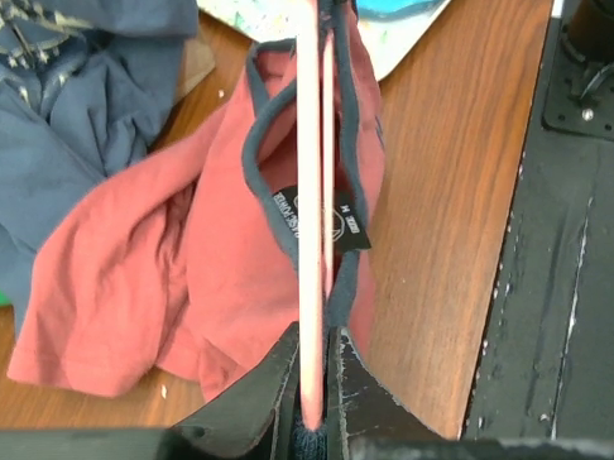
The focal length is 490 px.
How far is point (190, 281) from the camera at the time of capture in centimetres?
36.6

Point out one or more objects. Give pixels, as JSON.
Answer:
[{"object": "hanger", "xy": [312, 196]}]

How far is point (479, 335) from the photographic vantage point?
1.218 feet

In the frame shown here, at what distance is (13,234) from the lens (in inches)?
14.49

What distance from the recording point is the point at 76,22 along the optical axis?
412mm

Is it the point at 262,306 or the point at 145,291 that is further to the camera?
the point at 145,291

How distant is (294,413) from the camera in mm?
94

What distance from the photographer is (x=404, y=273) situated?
39.8 centimetres

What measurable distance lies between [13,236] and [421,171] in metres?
0.322

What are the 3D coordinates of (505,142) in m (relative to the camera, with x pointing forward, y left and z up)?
(0.430, -0.178, 0.079)

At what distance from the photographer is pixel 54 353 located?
35.1 cm

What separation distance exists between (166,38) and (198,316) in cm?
23.6

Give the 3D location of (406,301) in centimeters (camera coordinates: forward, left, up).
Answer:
(38.9, -8.0, -5.7)

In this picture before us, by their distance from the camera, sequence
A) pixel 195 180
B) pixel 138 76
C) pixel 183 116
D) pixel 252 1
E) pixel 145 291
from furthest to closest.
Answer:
1. pixel 252 1
2. pixel 183 116
3. pixel 138 76
4. pixel 195 180
5. pixel 145 291

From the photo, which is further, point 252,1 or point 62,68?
point 252,1

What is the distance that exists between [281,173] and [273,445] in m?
0.188

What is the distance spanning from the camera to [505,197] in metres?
0.410

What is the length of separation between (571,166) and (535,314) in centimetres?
13.7
